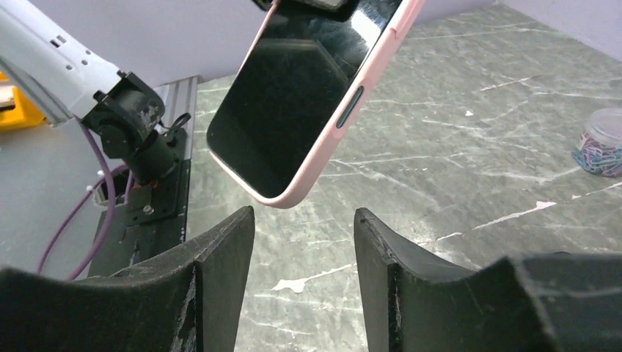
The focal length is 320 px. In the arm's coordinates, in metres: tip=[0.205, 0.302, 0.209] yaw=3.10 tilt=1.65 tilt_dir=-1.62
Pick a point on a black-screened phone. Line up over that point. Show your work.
Black-screened phone: at (301, 96)
Spot straight below the gripper: (304, 214)
Error right in the image ~ 0.006 m
Error up in the image ~ 0.028 m
Image right, in the arm's axes = (cos(yaw), sin(yaw)) = (cos(3.10), sin(3.10)) = (-0.999, 0.042)
Image up, in the arm's axes = (-sin(yaw), cos(yaw)) = (-0.042, -0.999)
Move = error right * image right + error up * image up = 0.006 * (-0.999, 0.042) + 0.028 * (-0.042, -0.999) = (-0.007, -0.028) m
New position = tip + move = (0.205, 0.302) + (-0.007, -0.028) = (0.198, 0.274) m
Length of the move = sqrt((-0.007)**2 + (-0.028)**2) = 0.029 m
Lined up already (within 0.02 m)? 0.029 >= 0.02, so no
